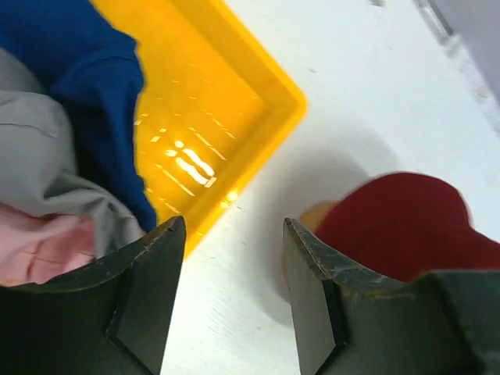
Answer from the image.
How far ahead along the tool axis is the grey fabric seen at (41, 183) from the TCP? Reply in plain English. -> 3.9 cm along the approach axis.
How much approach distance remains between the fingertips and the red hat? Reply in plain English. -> About 6.9 cm.
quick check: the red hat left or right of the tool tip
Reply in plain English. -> Hmm, right.
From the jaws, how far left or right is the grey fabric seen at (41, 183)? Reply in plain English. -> 12.0 cm to the left, more or less.
